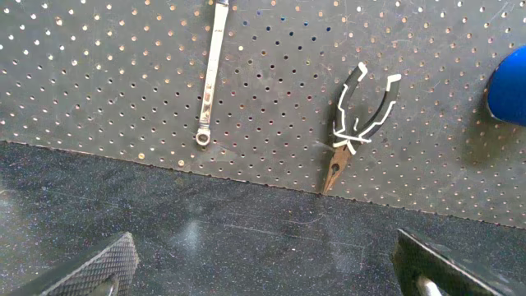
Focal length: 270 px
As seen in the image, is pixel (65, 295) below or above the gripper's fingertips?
below

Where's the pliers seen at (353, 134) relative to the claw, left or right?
right

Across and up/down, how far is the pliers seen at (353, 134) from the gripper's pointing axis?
0.105 m to the right, then 0.060 m down

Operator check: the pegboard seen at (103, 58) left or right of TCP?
left

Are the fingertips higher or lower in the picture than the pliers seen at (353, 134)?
lower

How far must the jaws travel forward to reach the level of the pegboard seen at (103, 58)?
0.229 m

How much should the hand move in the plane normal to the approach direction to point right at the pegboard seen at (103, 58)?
0.189 m to the left, then 0.032 m up

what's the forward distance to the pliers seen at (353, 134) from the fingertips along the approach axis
0.246 m

